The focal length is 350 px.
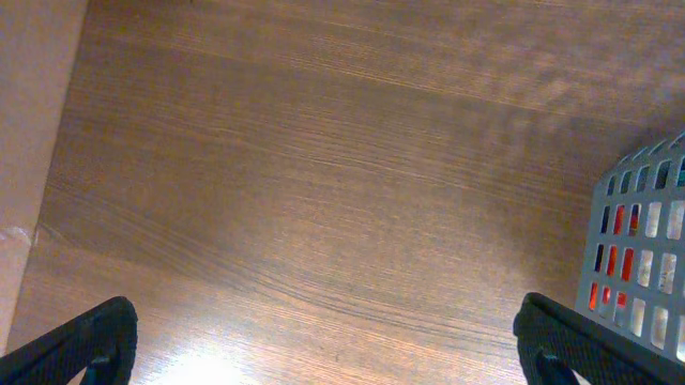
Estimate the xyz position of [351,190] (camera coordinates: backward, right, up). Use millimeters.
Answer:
(-402, 8, 3)

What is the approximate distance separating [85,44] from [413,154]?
0.464 meters

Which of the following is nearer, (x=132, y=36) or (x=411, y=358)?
(x=411, y=358)

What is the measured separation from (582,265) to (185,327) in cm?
45.3

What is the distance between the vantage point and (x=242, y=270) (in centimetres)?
41.3

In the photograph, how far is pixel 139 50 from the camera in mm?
454

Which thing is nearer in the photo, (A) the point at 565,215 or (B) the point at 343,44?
(A) the point at 565,215

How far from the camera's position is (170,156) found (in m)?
0.436

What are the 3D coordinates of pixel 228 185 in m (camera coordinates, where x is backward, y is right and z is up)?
(-0.423, -0.141, 0.009)

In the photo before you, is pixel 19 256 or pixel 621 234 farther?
pixel 19 256

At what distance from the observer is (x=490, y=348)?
14.56 inches

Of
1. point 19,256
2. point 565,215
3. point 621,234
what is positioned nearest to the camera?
point 621,234

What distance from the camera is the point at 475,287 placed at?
37.6 centimetres

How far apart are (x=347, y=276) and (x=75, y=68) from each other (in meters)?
0.457

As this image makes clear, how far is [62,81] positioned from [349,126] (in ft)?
1.293

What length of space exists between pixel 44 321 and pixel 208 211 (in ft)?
0.871

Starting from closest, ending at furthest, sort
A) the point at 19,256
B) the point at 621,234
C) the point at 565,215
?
1. the point at 621,234
2. the point at 565,215
3. the point at 19,256

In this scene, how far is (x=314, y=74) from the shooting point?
1.371 ft

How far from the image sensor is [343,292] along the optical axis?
0.395m

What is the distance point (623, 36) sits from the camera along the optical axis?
1.218ft

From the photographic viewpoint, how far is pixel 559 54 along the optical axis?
379mm

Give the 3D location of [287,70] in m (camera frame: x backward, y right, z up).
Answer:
(-0.423, -0.069, 0.150)

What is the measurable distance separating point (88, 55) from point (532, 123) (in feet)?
1.867
